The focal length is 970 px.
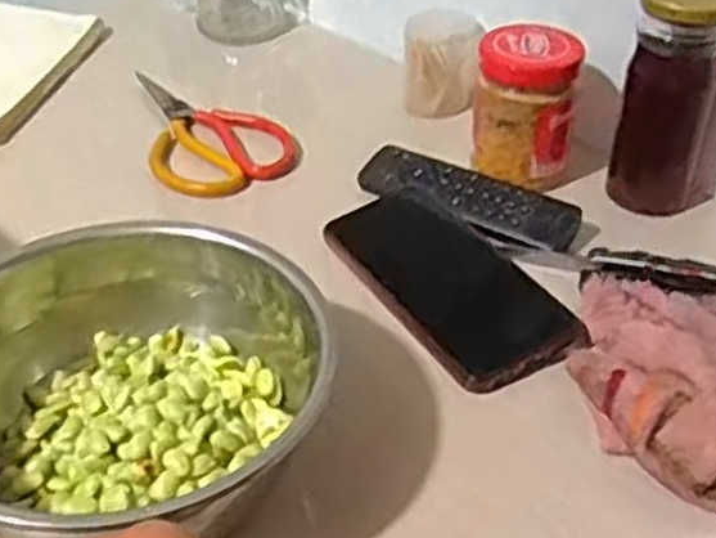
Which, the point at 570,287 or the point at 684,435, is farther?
the point at 570,287

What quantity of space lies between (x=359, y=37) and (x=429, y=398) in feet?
1.458

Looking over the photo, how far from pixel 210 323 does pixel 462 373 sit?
5.51 inches

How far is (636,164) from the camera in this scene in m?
0.638

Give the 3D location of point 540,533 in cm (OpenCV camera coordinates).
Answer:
(8.2, 11.9, 43.7)

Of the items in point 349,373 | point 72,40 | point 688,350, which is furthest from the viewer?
point 72,40

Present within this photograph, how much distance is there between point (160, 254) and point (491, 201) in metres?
0.219

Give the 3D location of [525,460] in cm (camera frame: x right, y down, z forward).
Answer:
(8.0, 9.2, 46.7)

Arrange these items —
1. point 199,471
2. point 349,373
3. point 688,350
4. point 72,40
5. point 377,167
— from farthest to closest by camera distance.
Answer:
point 72,40 > point 377,167 > point 349,373 > point 688,350 > point 199,471

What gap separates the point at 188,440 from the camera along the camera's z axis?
428 millimetres

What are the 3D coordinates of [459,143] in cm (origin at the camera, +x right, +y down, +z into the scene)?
(7.3, -9.1, 70.1)

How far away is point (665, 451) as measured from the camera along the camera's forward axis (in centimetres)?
45.6

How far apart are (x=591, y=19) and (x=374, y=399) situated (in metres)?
0.358

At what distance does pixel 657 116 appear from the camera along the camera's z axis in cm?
61.3

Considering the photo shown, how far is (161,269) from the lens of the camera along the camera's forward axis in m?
0.529

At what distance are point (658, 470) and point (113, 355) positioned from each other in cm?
27.7

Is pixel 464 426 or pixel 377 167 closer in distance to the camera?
pixel 464 426

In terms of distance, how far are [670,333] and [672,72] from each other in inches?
7.13

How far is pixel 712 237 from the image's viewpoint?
0.701 m

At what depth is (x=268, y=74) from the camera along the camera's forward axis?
0.960 m

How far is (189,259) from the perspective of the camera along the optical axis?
531 mm

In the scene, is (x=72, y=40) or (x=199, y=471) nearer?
(x=199, y=471)

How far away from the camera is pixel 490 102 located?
0.634 metres
